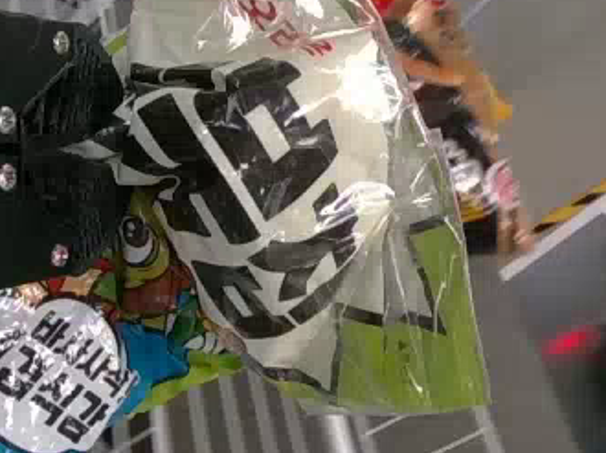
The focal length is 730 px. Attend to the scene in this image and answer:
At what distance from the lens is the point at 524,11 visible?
1.596 metres

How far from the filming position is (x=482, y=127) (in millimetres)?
383

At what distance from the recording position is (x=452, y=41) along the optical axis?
1.308 ft

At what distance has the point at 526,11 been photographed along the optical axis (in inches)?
62.80

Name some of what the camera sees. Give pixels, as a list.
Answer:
- snack bag (302, 131)

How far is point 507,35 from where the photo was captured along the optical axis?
1617mm

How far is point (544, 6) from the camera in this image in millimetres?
1563

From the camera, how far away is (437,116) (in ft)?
1.266
